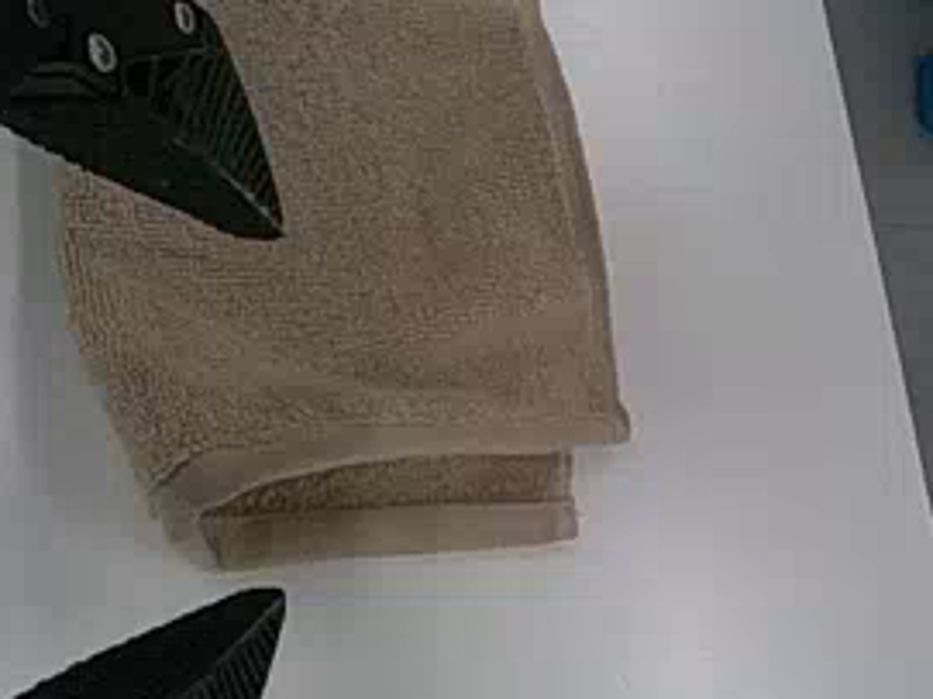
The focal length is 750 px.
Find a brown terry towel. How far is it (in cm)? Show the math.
Position in the image: (356, 373)
Edge pixels: (68, 299), (600, 255)
Size in the image = √((600 - 68)² + (299 - 255)²) = 534 px
Real size ≈ 18.1 cm
Distance = focal length × real size / size in the image = 750 × 18.1 / 534 = 25.4 cm
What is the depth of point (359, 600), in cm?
24.0
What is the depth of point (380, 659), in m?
0.240
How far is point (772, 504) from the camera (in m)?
0.324
